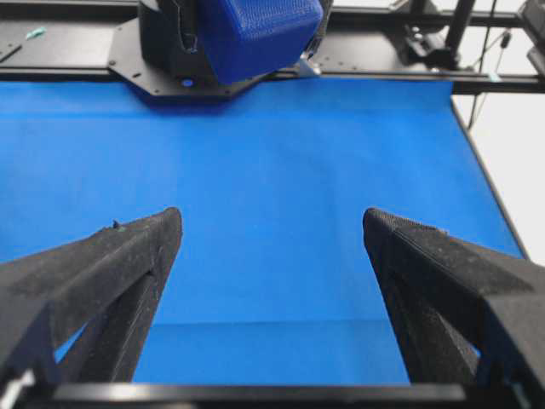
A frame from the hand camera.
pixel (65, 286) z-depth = 9.7 cm
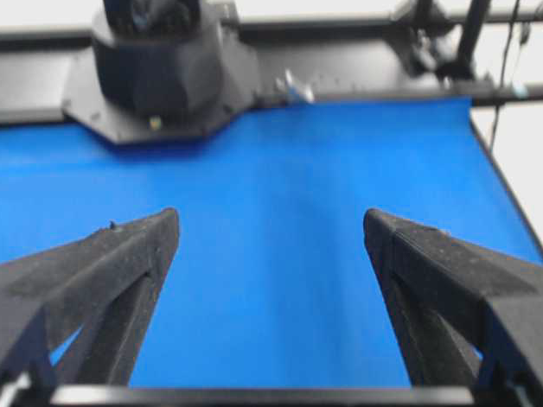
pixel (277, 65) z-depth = 63.1 cm
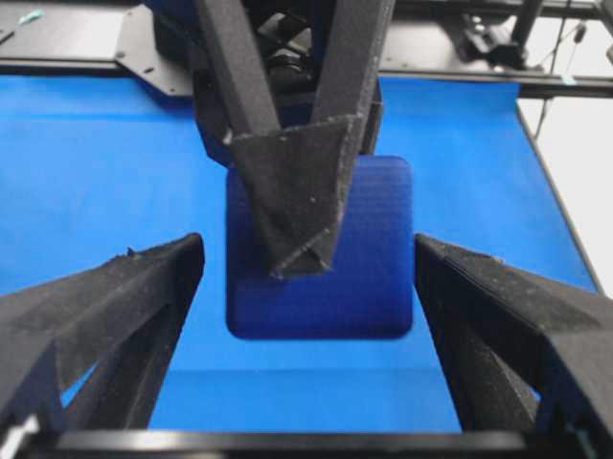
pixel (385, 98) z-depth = 61.3 cm
